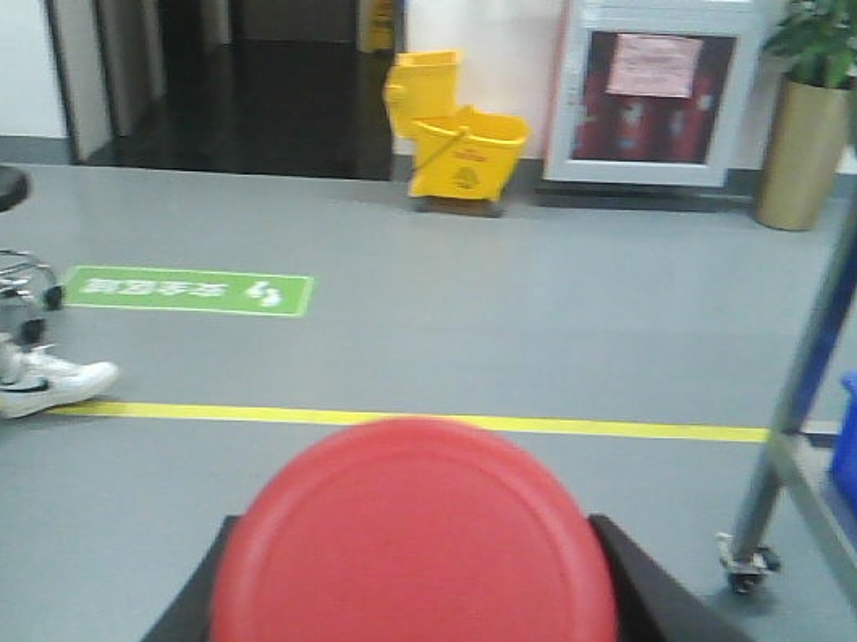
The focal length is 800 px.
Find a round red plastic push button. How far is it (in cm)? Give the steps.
Location: (414, 605)
Edges: (215, 597), (612, 597)
Size in pixels = 612 - 215 = 397 px
Actual size: about 4.0 cm
Depth = focal length * actual size / size in pixels = 800 * 4.0 / 397 = 8.1 cm
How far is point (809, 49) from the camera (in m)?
2.704
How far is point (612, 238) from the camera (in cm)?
291.1
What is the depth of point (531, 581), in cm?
8.2
